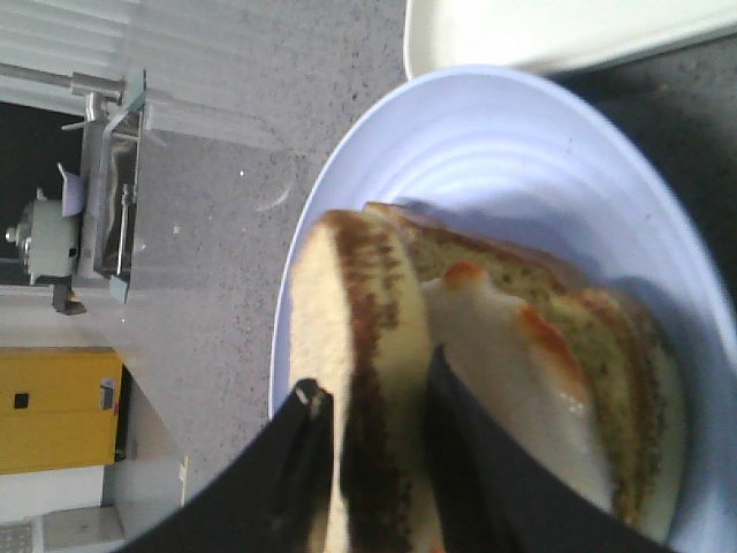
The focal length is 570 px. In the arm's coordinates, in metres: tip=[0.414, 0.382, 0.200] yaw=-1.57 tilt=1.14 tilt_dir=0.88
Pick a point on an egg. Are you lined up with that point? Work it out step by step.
Egg: at (507, 357)
Where the gripper would land if it went straight down: (510, 416)
Gap right in the picture ≈ 0.000 m
Gap up in the picture ≈ 0.013 m
Picture right, in the arm's axes = (cos(yaw), sin(yaw)) = (cos(-1.57), sin(-1.57)) = (0.001, -1.000)
Picture up, in the arm's axes = (-sin(yaw), cos(yaw)) = (1.000, 0.001)
Move = gap right × picture right + gap up × picture up = 0.000 × (0.001, -1.000) + 0.013 × (1.000, 0.001) = (0.013, 0.000) m
Goal = tip + move = (0.414, 0.382) + (0.013, 0.000) = (0.427, 0.382) m
Length of the move = √(0.013² + 0.000²) = 0.013 m
Lined up (within 0.02 m)? 0.013 < 0.02, so yes
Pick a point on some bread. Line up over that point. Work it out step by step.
Bread: at (346, 300)
Where the gripper would land if it went straight down: (510, 416)
Gap right in the picture ≈ 0.003 m
Gap up in the picture ≈ 0.023 m
Picture right, in the arm's axes = (cos(yaw), sin(yaw)) = (cos(-1.57), sin(-1.57)) = (0.001, -1.000)
Picture up, in the arm's axes = (-sin(yaw), cos(yaw)) = (1.000, 0.001)
Move = gap right × picture right + gap up × picture up = 0.003 × (0.001, -1.000) + 0.023 × (1.000, 0.001) = (0.023, -0.003) m
Goal = tip + move = (0.414, 0.382) + (0.023, -0.003) = (0.437, 0.379) m
Length of the move = √(0.023² + (-0.003)²) = 0.023 m
Lined up before the move (within 0.02 m)? 0.023 ≥ 0.02, so no
